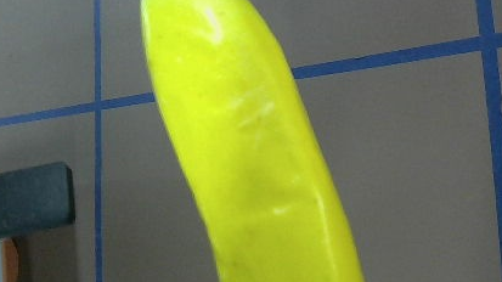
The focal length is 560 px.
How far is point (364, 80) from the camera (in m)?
0.434
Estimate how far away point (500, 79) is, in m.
0.378
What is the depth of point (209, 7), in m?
0.145
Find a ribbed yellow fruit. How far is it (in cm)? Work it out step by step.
Position in the image: (226, 92)
Edges: (194, 199), (325, 163)
Size in pixels = √((325 − 194)² + (199 − 163)²) = 136 px
Actual size ≈ 3.7 cm
Distance = focal length × actual size / size in pixels = 560 × 3.7 / 136 = 15.2 cm
